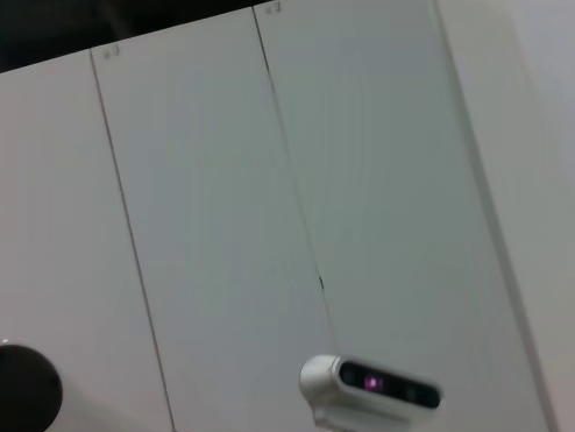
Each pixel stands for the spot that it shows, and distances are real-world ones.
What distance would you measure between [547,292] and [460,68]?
1.589 feet

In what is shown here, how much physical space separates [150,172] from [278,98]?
1.027ft

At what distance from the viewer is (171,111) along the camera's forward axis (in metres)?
1.527

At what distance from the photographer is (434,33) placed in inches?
59.06

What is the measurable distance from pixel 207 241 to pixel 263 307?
181 millimetres

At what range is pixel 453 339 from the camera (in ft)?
4.515

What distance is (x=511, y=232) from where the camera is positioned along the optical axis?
1.296 metres

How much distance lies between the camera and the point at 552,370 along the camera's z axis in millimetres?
1247

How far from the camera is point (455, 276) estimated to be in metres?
1.397

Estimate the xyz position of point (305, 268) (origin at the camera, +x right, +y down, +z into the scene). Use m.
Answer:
(0.037, 0.107, 1.435)

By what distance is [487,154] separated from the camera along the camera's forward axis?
1335 mm

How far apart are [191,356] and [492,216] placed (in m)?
0.664

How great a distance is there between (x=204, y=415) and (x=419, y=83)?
80.6 cm

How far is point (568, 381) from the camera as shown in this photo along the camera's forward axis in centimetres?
117.9

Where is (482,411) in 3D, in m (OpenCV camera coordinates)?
(0.375, 0.377, 1.342)

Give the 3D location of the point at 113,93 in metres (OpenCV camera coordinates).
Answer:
(-0.372, -0.262, 1.546)

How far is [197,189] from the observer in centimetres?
148.9

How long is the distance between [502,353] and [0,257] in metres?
1.032
